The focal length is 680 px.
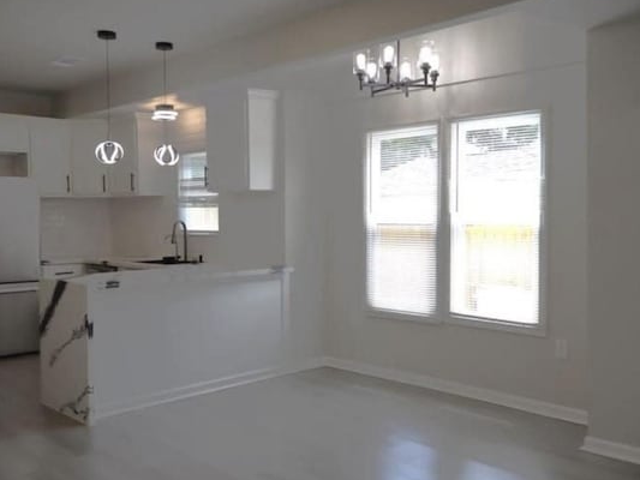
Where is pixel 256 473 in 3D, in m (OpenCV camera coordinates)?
(-0.34, 1.23, 3.60)

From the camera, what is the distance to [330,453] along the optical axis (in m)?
3.93

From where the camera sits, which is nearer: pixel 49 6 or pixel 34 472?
pixel 34 472

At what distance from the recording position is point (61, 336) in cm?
475

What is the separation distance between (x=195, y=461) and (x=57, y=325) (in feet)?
5.46

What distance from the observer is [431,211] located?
543 cm

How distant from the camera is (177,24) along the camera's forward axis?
4799 millimetres

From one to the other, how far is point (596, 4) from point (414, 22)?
1005mm

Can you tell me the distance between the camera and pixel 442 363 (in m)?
5.40

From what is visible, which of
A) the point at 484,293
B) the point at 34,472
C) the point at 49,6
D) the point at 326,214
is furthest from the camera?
the point at 326,214

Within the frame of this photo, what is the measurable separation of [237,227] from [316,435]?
2.64 m

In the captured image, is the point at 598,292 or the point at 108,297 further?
the point at 108,297

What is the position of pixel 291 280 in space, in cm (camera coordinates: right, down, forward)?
(-25, 35, 598)

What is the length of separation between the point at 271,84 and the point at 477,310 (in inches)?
96.5

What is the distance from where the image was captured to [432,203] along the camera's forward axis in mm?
5423

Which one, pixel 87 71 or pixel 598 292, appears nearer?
pixel 598 292

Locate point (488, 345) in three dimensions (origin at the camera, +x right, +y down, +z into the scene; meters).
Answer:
(1.25, 0.78, 5.09)

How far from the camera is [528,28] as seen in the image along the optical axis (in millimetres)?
4126

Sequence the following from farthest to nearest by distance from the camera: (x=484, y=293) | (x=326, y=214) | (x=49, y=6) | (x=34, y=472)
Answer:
(x=326, y=214), (x=484, y=293), (x=49, y=6), (x=34, y=472)

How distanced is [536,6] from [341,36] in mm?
1355

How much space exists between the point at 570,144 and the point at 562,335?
1290 millimetres

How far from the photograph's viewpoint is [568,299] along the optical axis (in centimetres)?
466

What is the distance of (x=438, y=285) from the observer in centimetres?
539
